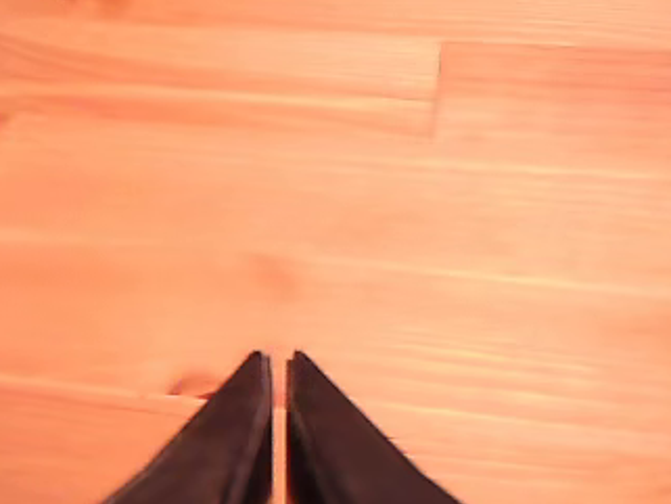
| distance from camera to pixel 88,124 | 11.8in. |
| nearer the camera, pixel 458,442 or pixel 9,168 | Pixel 458,442. |
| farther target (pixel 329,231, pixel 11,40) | Pixel 11,40. |
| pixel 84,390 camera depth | 9.5in. |
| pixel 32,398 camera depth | 9.5in. |
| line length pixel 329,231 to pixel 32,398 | 3.6in. |
